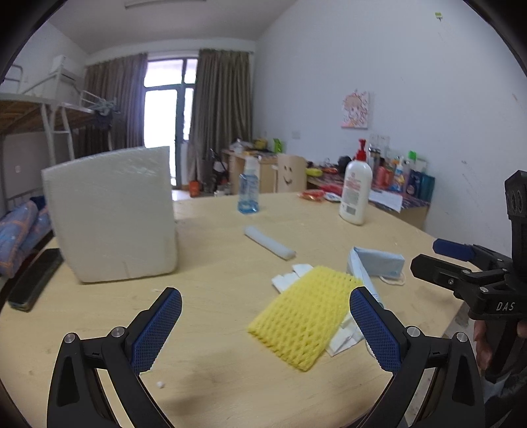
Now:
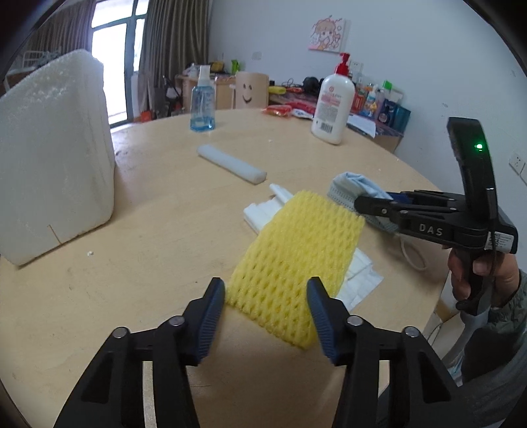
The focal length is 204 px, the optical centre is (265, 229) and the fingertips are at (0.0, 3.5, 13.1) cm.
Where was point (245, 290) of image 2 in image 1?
[267, 326]
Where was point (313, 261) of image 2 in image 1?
[317, 310]
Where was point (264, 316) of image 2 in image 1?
[280, 346]
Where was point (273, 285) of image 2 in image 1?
[286, 325]
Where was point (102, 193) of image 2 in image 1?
[171, 251]
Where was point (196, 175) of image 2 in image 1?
[242, 249]
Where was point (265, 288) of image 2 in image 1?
[280, 326]
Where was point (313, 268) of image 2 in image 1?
[316, 315]
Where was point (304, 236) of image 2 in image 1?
[313, 294]
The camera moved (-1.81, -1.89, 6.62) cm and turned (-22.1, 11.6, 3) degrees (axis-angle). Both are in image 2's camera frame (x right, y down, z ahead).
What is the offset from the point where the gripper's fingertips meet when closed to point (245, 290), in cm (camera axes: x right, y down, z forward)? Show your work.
Match in image 1: (267, 326)
Lens distortion: too large to triangulate
Depth by eye ≈ 12.3 cm
Right of the camera ≈ -1.2 cm
Down from the camera ≈ 3.9 cm
From the fingertips = (right, down, depth) − fingertips = (-1.2, 3.9, 12.3) − (0.0, 3.5, 13.1) = (-1.2, 0.4, -0.8) cm
Between the fingers? yes
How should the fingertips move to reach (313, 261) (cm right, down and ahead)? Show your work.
Match in image 1: (317, 310)
Lens distortion: too large to triangulate
Depth by eye ≈ 13.2 cm
Right of the camera = (x − centre x) × depth / focal length = (313 − 265) × 13.2 / 204 = 3.1 cm
Down from the camera = (y − centre y) × depth / focal length = (261 − 229) × 13.2 / 204 = 2.1 cm
From the fingertips = (right, down, depth) − fingertips = (3.1, 2.1, 13.2) − (0.0, 3.5, 13.1) = (3.1, -1.4, 0.1) cm
Between the fingers? maybe
